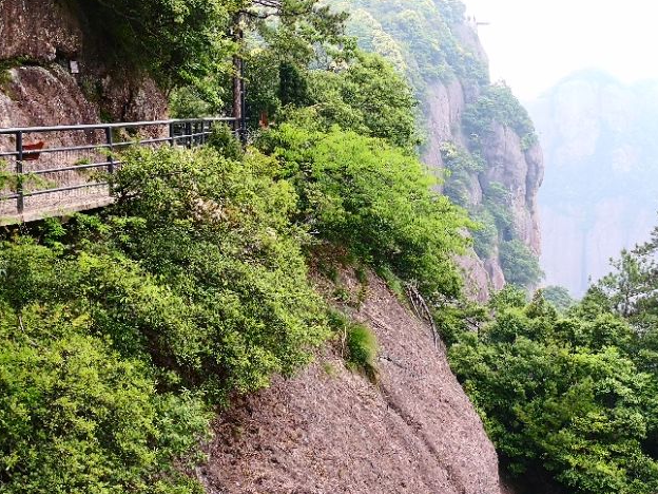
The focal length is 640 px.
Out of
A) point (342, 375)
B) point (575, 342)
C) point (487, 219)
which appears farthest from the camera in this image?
point (487, 219)

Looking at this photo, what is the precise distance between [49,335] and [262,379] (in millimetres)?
2276

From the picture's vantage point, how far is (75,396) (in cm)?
487

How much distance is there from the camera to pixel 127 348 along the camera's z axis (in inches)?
238

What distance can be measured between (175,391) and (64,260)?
5.22ft

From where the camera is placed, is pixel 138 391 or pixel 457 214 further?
pixel 457 214

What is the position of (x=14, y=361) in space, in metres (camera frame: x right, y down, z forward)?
(-2.06, 0.74, 4.87)

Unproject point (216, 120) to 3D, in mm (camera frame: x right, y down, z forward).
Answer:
(-2148, -2569, 13236)

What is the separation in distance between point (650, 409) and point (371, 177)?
11908mm

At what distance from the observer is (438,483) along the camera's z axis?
10.7 m

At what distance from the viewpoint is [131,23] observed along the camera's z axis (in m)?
13.6

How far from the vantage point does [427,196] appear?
44.9 ft

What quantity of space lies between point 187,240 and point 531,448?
13196 millimetres

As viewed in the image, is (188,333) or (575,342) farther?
(575,342)

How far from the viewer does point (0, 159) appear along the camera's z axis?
9.42m

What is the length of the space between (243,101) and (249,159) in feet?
28.6

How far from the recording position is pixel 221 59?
14605 mm

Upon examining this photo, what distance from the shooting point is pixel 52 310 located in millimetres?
5649

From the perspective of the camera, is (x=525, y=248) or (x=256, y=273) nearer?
(x=256, y=273)

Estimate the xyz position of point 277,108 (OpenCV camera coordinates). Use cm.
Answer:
(-133, -393, 1816)

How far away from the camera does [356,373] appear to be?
1044 centimetres

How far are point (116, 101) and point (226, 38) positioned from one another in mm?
2930

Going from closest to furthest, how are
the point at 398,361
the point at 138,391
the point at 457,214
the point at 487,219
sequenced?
the point at 138,391 < the point at 398,361 < the point at 457,214 < the point at 487,219
